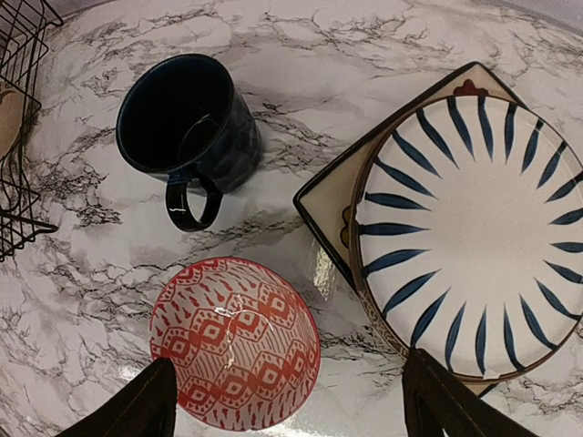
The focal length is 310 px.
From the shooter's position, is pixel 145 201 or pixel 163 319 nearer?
pixel 163 319

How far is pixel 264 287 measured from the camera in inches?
8.56

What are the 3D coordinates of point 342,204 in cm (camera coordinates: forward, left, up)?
(22.5, -4.2, 0.9)

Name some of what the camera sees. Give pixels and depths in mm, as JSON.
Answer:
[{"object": "mug", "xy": [188, 123], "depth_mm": 260}, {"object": "red bowl", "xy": [235, 340], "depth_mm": 229}, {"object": "dark square plate", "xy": [332, 195], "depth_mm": 225}]

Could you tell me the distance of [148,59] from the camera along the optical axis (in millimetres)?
311

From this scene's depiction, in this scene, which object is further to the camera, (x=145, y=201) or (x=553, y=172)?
(x=145, y=201)

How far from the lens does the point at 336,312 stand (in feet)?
0.75

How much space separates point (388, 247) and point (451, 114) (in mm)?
111

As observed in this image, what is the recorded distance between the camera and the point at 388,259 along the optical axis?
0.20 m

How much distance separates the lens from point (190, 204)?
0.27 m

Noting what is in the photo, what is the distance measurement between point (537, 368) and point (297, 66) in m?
0.35

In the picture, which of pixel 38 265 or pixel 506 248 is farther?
pixel 38 265

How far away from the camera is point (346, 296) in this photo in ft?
0.75

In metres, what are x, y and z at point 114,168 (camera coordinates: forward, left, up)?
(0.291, 0.175, 0.049)

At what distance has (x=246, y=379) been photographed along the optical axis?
21.5 centimetres

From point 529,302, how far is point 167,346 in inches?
10.34

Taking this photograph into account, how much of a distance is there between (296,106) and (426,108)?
112 mm

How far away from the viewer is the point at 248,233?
0.824 ft
